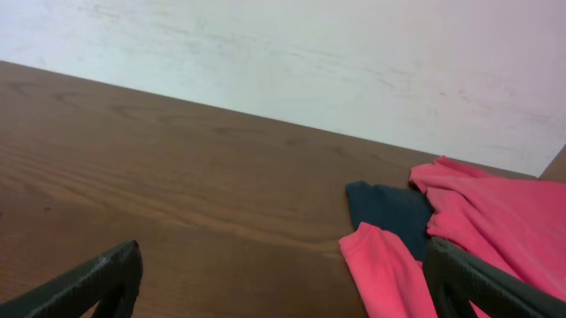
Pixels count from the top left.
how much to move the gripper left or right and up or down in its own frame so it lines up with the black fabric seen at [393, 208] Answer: right 152 mm, down 152 mm
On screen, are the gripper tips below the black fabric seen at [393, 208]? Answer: yes
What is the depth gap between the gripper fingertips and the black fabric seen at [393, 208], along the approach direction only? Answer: approximately 252 mm
